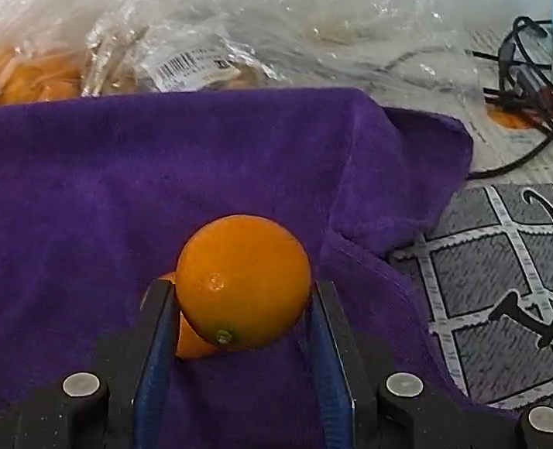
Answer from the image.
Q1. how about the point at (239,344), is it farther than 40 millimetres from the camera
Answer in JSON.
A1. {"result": true}

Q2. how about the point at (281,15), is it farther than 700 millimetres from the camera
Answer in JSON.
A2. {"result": false}

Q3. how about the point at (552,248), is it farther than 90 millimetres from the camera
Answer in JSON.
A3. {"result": true}

